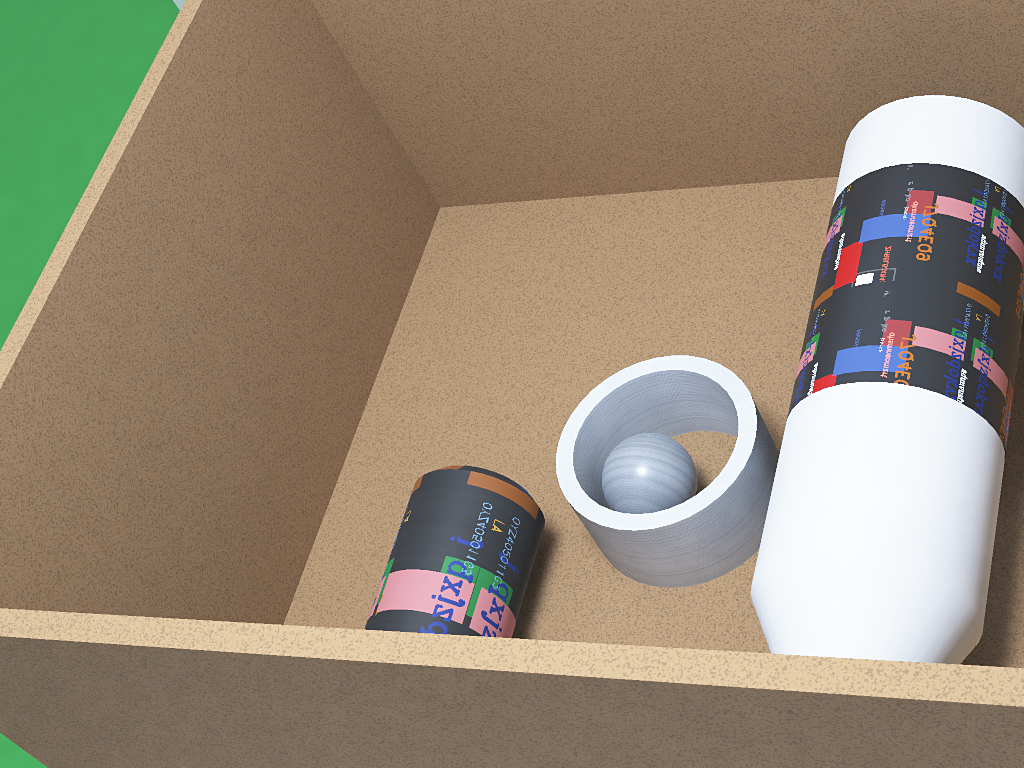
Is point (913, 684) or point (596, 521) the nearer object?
point (913, 684)

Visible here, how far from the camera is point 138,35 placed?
2827 millimetres

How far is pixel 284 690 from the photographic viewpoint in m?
0.542

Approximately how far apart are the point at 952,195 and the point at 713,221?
183 millimetres

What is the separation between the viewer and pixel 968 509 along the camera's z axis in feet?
2.074

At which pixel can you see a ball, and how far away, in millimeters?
(648, 475), 734 millimeters

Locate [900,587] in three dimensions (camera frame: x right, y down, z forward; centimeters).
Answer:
(14.0, 7.3, 60.8)

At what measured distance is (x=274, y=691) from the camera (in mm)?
545

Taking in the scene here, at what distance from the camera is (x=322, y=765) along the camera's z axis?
1.947 ft

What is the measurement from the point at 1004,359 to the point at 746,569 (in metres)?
0.143

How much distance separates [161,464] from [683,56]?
0.313 meters

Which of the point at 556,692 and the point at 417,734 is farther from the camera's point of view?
the point at 417,734

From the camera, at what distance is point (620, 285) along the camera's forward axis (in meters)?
0.866

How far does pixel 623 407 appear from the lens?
769 mm

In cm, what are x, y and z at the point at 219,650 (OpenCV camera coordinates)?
(-9.2, 8.4, 52.9)

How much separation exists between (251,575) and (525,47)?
290mm

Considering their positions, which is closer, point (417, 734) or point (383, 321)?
point (417, 734)

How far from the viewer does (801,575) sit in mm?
622
